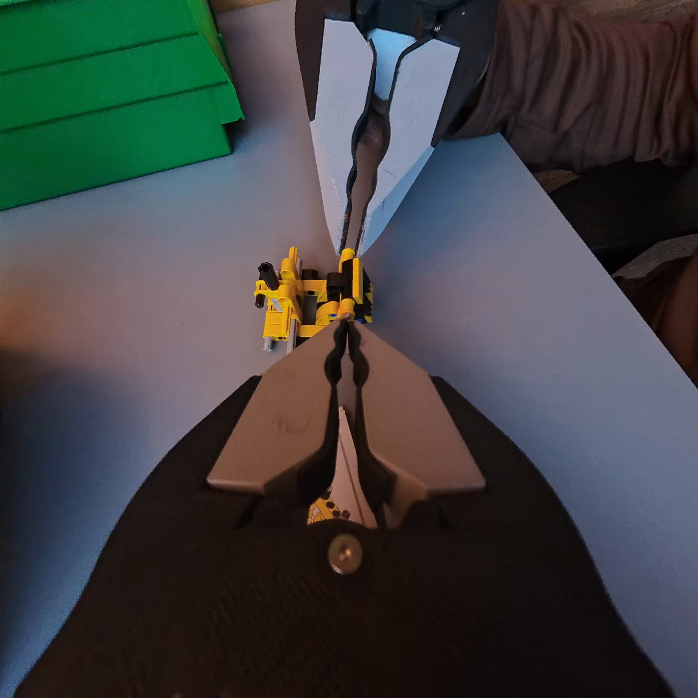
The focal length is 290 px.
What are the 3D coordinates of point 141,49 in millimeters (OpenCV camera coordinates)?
(-117, -168, 165)

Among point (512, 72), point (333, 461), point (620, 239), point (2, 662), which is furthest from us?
point (620, 239)

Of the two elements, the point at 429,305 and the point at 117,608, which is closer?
the point at 117,608

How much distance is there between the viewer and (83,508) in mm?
156

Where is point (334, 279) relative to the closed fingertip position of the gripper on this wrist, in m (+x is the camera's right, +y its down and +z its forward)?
(-0.008, -0.022, 0.006)

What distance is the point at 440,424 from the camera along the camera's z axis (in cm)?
7.9

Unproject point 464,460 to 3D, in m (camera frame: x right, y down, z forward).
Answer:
(0.027, 0.026, 0.069)

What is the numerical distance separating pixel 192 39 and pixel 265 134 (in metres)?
0.084

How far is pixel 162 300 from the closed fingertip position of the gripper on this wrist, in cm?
13.5

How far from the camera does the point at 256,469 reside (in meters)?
0.067

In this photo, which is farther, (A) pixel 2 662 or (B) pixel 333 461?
(A) pixel 2 662

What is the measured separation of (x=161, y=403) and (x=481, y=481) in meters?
0.179

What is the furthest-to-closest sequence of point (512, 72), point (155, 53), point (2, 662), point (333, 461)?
point (512, 72) > point (155, 53) > point (2, 662) > point (333, 461)

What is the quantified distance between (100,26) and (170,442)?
223 mm

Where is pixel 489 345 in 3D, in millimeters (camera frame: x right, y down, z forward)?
(88, -2, 183)

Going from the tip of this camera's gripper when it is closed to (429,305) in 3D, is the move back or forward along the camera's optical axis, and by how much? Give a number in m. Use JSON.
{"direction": "forward", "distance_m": 0.041}

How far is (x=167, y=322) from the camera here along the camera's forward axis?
193mm

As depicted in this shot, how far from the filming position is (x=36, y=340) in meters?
0.190

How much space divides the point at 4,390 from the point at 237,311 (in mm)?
146

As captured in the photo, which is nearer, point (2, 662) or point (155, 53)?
point (2, 662)

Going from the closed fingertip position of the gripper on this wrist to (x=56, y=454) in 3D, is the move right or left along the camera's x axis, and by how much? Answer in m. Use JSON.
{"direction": "left", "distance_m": 0.165}

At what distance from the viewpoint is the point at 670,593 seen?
13.9cm

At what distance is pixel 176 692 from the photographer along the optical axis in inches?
1.46

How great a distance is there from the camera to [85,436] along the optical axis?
169 mm

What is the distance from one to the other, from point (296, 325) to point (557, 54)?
0.277m

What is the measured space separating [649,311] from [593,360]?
14.9cm

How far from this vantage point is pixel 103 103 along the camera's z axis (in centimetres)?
18.2
